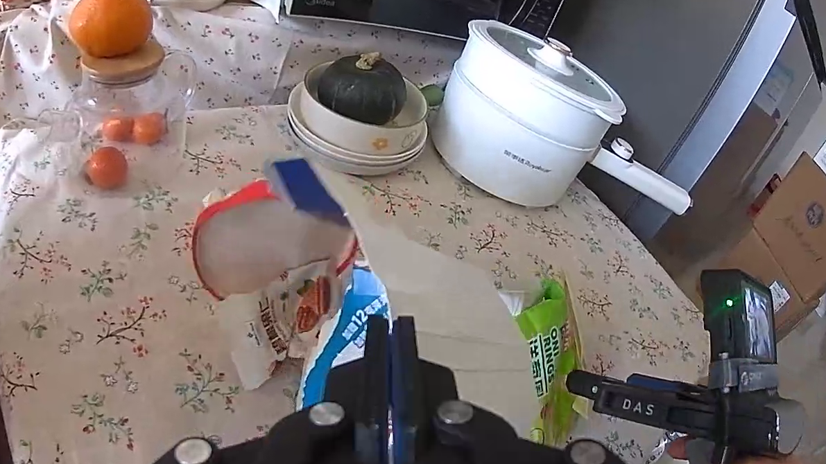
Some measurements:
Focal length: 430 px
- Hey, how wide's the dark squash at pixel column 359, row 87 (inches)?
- 3.8 inches.
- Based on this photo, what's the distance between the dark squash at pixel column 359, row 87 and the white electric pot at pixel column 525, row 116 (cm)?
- 18.8 centimeters.
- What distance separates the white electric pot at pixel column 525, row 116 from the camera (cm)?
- 45.5 centimeters.
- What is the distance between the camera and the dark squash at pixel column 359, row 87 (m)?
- 0.443 meters.
